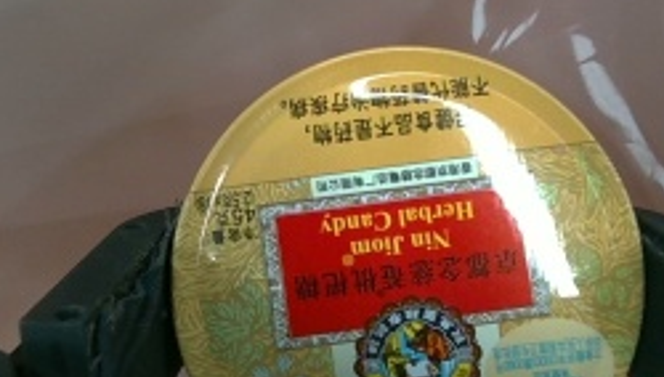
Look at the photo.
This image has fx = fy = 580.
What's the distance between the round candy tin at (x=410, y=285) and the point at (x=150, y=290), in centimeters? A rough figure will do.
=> Best guess: 3 centimeters.
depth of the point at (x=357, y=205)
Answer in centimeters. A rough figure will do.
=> It's 8 centimeters away.
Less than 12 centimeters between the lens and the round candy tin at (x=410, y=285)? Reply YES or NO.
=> YES
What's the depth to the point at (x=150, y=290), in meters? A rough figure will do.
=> The point at (x=150, y=290) sits about 0.08 meters away.
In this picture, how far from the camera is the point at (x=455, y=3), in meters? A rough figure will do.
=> I'd say 0.19 meters.
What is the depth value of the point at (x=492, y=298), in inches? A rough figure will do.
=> 3 inches or so.
